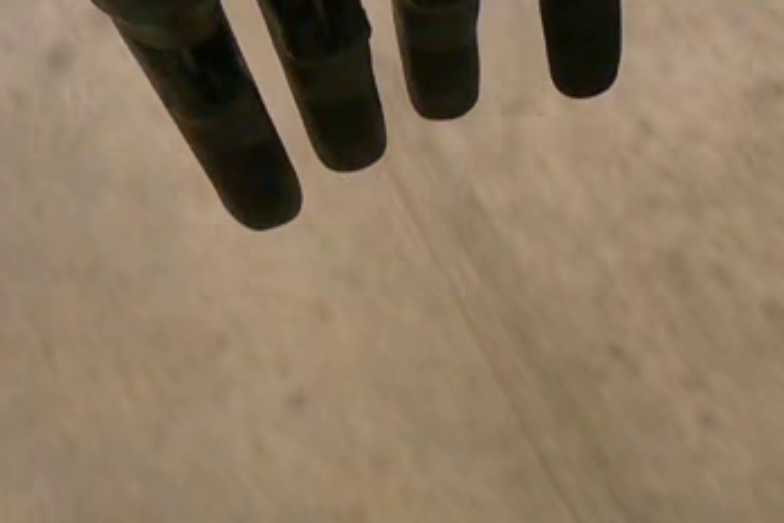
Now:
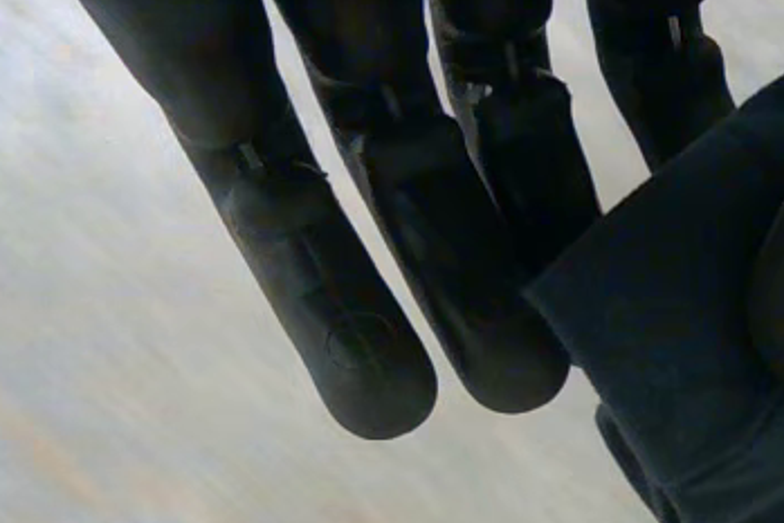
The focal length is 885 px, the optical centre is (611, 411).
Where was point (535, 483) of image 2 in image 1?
out of view
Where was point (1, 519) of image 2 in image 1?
out of view
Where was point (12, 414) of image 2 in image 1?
out of view
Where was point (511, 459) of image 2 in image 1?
out of view
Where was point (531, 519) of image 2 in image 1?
out of view
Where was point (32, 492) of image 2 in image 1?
out of view
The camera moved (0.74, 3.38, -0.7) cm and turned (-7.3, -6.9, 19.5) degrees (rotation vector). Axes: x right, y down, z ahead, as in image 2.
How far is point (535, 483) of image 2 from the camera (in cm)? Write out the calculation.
In image 1: out of view, so can't triangulate
Depth ≈ 58.5 cm
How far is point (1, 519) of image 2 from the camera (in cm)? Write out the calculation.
In image 1: out of view, so can't triangulate
Depth ≈ 56.4 cm
